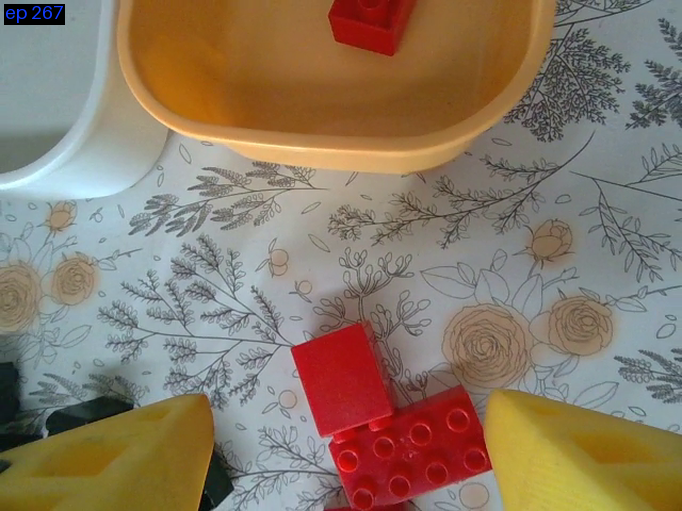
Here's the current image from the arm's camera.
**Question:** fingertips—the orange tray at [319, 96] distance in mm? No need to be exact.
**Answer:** about 167 mm

